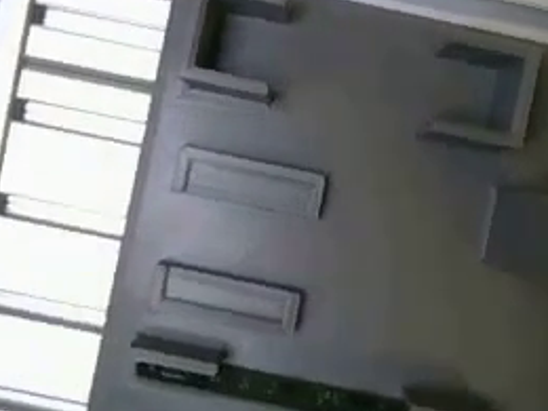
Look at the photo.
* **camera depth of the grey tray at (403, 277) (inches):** 13
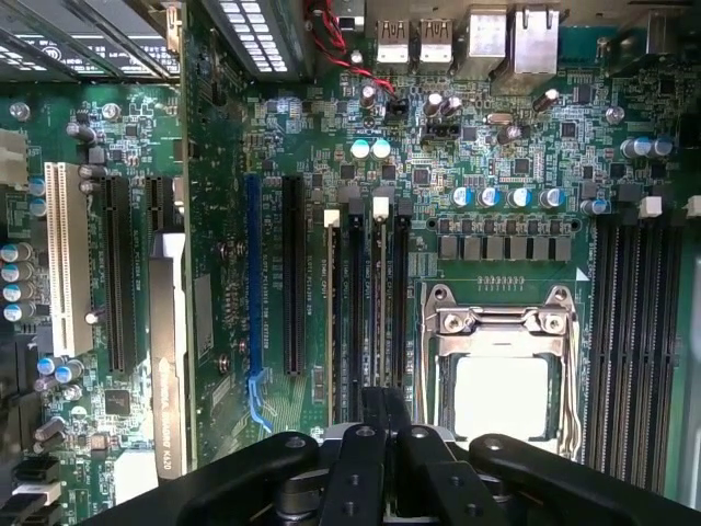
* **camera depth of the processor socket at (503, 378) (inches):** 8
